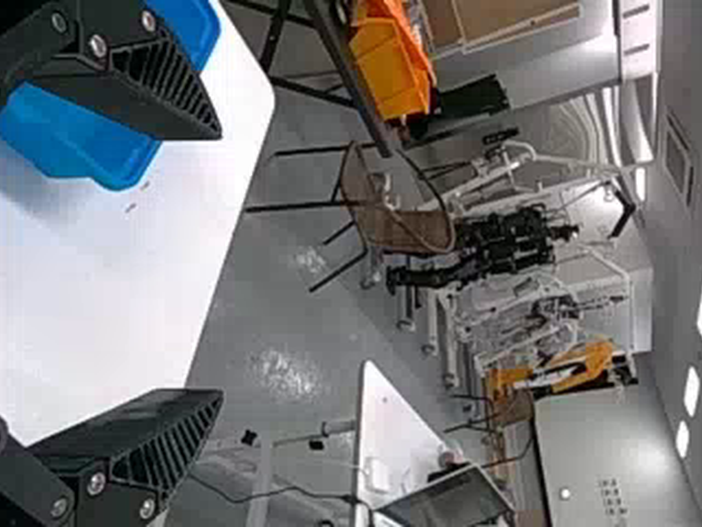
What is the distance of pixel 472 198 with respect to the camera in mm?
4222

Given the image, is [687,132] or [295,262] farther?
[687,132]

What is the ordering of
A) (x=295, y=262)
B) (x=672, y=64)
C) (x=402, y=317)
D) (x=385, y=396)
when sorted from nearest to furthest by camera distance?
(x=385, y=396) → (x=295, y=262) → (x=402, y=317) → (x=672, y=64)

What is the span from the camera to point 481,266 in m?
3.33

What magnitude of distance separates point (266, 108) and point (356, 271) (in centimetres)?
226.9

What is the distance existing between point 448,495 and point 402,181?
11.793 feet

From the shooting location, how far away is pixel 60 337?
1.355 ft

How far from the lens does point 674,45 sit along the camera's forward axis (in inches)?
160.98

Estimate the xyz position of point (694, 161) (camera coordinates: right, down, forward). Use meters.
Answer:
(3.271, -0.975, 4.246)

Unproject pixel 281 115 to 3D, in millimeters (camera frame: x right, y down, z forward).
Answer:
(-368, -802, 2610)

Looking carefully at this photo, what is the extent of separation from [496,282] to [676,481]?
4500 millimetres

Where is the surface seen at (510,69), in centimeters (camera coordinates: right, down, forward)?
(178.2, -217.7, 517.3)

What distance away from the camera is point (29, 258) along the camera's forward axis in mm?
405

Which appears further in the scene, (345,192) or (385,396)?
(345,192)

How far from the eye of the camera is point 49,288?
41.4 centimetres

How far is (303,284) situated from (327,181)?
82.9 centimetres

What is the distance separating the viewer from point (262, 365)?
6.563 ft

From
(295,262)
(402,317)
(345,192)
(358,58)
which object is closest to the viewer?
(358,58)

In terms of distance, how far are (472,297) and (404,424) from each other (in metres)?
4.19

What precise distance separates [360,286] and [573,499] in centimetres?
608.2

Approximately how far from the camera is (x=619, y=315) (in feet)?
19.54

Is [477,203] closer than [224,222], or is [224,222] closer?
[224,222]

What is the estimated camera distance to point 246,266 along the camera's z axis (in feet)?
6.73
